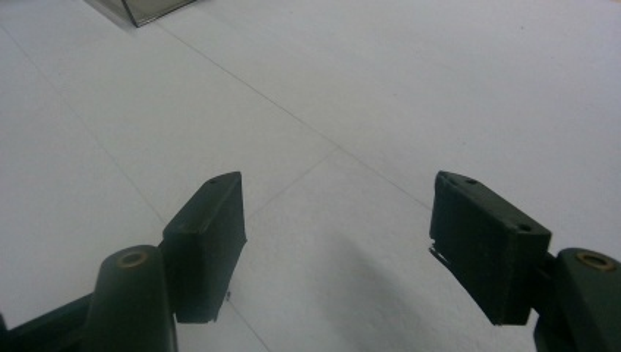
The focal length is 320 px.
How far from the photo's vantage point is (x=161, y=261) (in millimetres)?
65

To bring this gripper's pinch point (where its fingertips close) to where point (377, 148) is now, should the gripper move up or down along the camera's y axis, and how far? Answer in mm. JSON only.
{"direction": "up", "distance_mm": 24}

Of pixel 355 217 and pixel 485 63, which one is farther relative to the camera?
pixel 485 63

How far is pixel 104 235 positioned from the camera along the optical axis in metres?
0.146

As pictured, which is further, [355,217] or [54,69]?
[54,69]

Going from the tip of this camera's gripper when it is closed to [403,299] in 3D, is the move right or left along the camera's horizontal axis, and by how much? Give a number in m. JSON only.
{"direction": "right", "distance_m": 0.029}

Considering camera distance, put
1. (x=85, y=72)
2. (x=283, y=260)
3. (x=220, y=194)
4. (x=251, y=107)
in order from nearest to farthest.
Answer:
(x=220, y=194)
(x=283, y=260)
(x=251, y=107)
(x=85, y=72)

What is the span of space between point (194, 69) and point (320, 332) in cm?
18.9

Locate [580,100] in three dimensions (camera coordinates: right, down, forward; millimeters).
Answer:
(172, -48, 200)

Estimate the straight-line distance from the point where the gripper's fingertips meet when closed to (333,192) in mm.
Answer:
47

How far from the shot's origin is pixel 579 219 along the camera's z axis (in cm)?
14.8

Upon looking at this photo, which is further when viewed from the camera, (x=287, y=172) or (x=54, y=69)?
(x=54, y=69)

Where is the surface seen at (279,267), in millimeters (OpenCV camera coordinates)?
(-13, 39, 136)

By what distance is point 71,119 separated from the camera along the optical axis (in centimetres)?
19.3

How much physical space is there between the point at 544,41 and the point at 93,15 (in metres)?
0.368

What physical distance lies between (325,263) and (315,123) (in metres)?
0.086

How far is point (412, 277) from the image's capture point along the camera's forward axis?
132 mm

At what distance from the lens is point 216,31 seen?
253 millimetres

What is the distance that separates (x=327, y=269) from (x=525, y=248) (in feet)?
0.268

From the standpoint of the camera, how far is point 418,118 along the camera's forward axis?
19.1cm

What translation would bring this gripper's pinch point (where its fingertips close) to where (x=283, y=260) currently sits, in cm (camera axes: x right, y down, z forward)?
(-2.0, 2.8, 2.5)

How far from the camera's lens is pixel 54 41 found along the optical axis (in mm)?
246

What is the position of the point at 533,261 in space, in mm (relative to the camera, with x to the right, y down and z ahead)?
(48, 18, 68)

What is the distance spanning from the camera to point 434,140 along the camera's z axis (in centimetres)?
18.0

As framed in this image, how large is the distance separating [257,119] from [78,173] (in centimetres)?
10.0

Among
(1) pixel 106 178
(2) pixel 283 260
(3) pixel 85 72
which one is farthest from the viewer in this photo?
(3) pixel 85 72

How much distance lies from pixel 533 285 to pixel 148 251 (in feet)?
0.275
